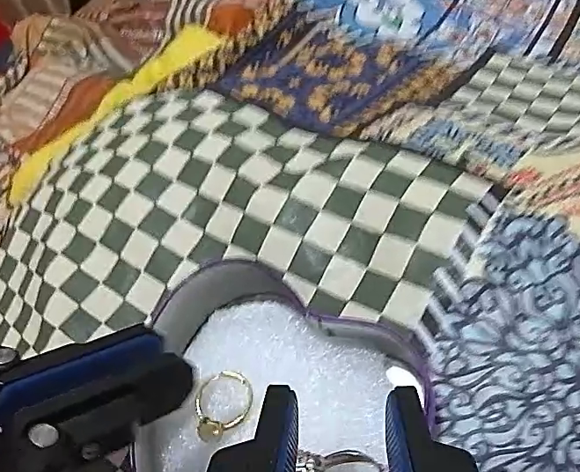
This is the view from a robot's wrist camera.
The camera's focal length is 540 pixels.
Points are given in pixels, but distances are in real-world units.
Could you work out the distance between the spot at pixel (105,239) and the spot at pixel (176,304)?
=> 7.4 cm
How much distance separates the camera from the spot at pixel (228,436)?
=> 16.7 cm
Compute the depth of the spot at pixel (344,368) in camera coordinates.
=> 16.9 cm
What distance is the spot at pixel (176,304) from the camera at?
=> 19.0 cm
